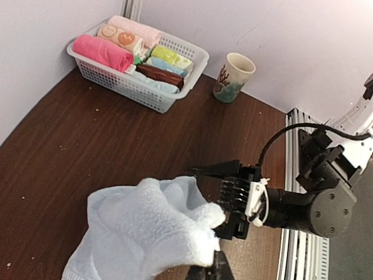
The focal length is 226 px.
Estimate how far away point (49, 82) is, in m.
0.482
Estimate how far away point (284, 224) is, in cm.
29.5
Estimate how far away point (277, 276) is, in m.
0.433
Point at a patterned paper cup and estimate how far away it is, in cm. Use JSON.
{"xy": [232, 77], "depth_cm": 61.9}
